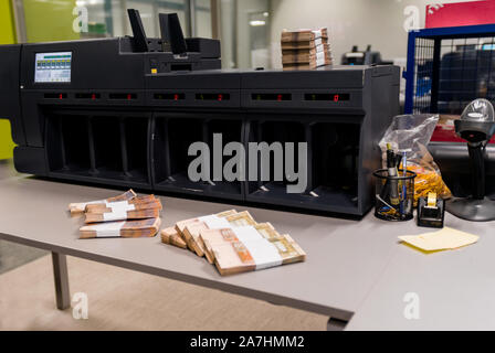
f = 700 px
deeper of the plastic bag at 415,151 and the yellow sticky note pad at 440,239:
The plastic bag
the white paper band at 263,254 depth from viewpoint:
107.4 centimeters
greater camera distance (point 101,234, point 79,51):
Point 79,51
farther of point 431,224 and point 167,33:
Point 167,33
